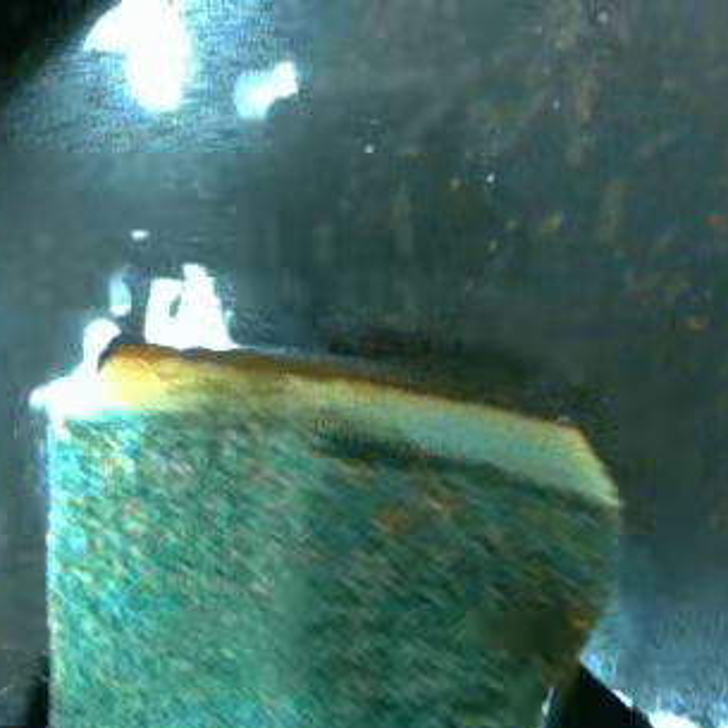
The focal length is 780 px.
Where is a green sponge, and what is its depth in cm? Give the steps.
Pixel: (313, 600)
Edge pixels: (48, 601), (607, 601)
Apparent size = 607 - 48 = 559 px
Physical size ~ 5.7 cm
Depth = focal length * physical size / apparent size = 780 * 5.7 / 559 = 8.0 cm
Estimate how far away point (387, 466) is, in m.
0.074
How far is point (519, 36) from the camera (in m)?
0.086
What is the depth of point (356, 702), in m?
0.080
